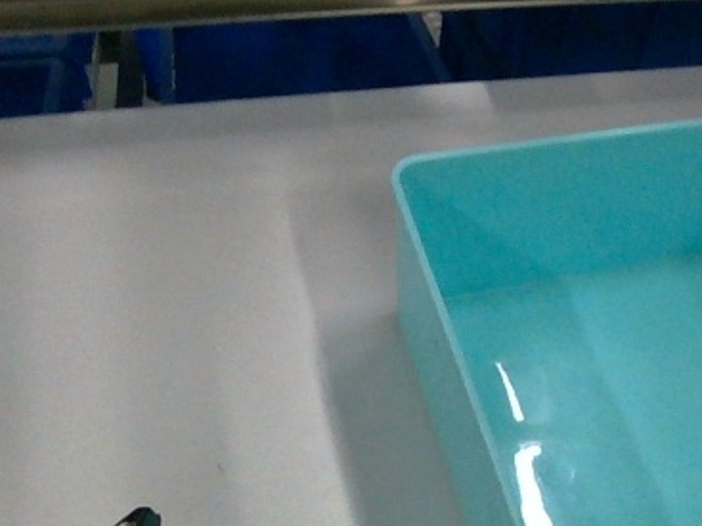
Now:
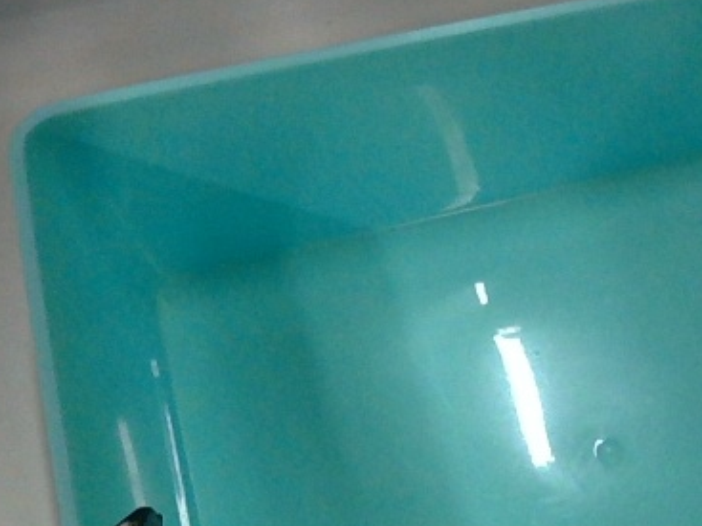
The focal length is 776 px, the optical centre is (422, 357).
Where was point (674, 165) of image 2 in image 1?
out of view
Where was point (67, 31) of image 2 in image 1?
[323, 150]
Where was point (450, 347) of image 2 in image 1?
[607, 354]
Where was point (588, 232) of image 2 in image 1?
[696, 288]
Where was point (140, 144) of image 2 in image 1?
[445, 188]
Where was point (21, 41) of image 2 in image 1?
[292, 154]
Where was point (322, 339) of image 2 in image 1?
[517, 344]
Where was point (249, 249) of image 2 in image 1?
[468, 282]
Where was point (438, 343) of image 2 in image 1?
[598, 351]
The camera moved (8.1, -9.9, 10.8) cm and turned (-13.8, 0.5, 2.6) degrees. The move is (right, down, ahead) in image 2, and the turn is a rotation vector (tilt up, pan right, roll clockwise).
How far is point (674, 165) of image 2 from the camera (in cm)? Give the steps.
Match in image 1: out of view, so can't triangulate
Depth by eye ~ 31.8 cm
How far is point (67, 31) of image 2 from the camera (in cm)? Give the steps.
Match in image 1: (323, 150)
Lens distortion: small
With the camera's turn undone = (323, 150) rotated by (13.8, -0.5, -2.6) degrees = (291, -63)
Disparity in x = 291 - 67 = 224 px
Pixels from centre = 291 - 422 = -131 px
Depth = (focal length * move right - pixels from centre * move ahead) / disparity = (776 * 8.1 - (-131) * 10.8) / 224 = (6285.6 - (-1414.8)) / 224 = 7700.4 / 224 = 34.4 cm
